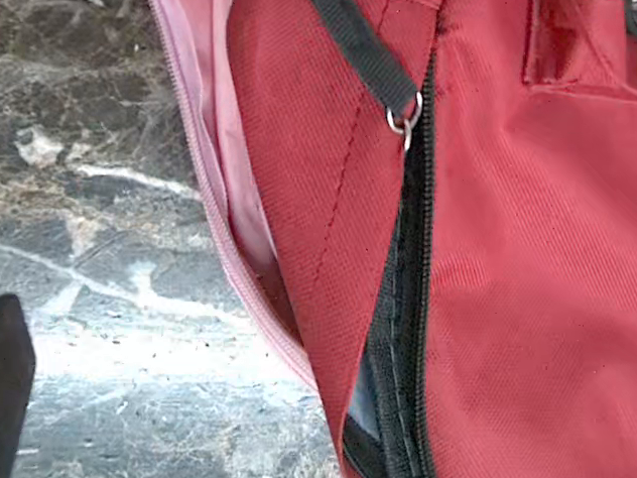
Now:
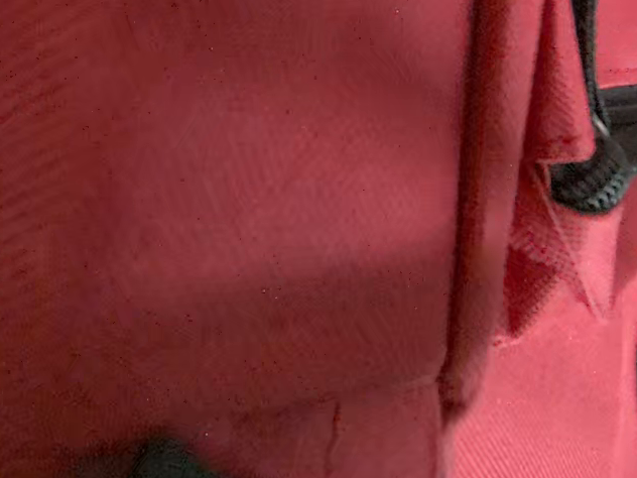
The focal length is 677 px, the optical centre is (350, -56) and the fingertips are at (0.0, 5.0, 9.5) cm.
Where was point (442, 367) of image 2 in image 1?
[441, 3]
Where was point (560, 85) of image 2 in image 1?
out of view
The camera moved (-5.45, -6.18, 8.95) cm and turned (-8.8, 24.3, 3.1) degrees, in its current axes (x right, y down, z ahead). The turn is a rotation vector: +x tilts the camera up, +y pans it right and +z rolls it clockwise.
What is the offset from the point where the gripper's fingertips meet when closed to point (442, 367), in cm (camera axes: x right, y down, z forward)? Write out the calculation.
Match in image 1: (441, 3)
Lens distortion: small
Without the rotation = (441, 3) rotated by (8.8, -24.3, -3.1) degrees = (148, -100)
Parallax in y = -100 - 367 = -467 px
Pixels from centre = -100 - (-56) = -44 px
Depth = (focal length × move down - pixels from centre × move ahead) / parallax = (677 × (-6.18) - (-44) × 8.95) / (-467) = (-4183.86 - (-393.8)) / (-467) = -3790.06 / (-467) = 8.1 cm
Right of the camera ≈ 1.1 cm
Down from the camera ≈ 4.7 cm
From the fingertips = (right, down, depth) - fingertips = (1.1, 4.7, 8.1) - (0.0, 5.0, 9.5) = (1.1, -0.3, -1.4) cm
Would closing now pinch that exact spot? yes
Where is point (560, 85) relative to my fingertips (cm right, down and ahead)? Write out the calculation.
Match in image 1: out of view, so can't triangulate
Estimated depth ≈ 10.8 cm
Right of the camera ≈ 3.4 cm
Down from the camera ≈ 2.1 cm
From the fingertips = (right, down, depth) - fingertips = (3.4, 2.1, 10.8) - (0.0, 5.0, 9.5) = (3.4, -2.9, 1.3) cm
Would closing now pinch that exact spot? no
